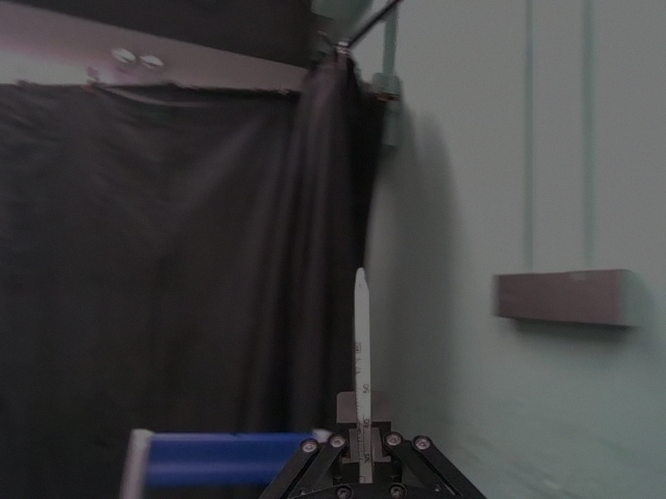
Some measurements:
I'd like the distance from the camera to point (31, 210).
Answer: Seen from the camera, point (31, 210) lies at a depth of 134.6 cm.
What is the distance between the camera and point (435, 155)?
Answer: Point (435, 155) appears at a camera distance of 117.4 cm.
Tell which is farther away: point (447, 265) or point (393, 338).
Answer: Between point (447, 265) and point (393, 338), the greater distance from the camera belongs to point (393, 338).
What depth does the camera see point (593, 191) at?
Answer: Point (593, 191) has a depth from the camera of 68.7 cm.
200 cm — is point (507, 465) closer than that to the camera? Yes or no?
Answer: Yes
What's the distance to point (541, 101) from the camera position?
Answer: The distance from the camera to point (541, 101) is 81.1 cm.
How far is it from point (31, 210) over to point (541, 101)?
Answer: The distance from point (31, 210) to point (541, 101) is 152.7 cm.
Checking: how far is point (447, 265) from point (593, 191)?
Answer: The 3D distance between point (447, 265) and point (593, 191) comes to 43.2 cm.
